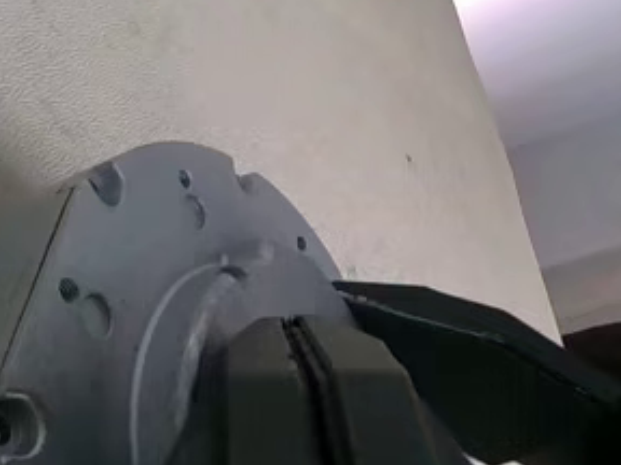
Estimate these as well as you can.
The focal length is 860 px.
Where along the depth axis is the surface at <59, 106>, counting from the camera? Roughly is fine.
15 cm
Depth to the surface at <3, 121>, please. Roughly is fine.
14 cm
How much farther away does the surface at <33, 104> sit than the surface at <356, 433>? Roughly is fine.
8 cm
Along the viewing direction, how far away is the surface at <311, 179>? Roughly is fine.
26 cm
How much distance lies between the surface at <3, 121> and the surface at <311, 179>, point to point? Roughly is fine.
13 cm
